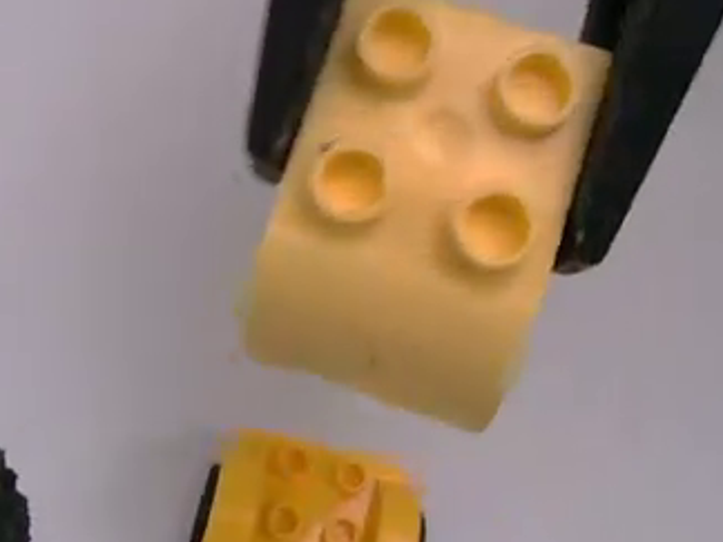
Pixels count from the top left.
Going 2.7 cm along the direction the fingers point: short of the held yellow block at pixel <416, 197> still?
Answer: no
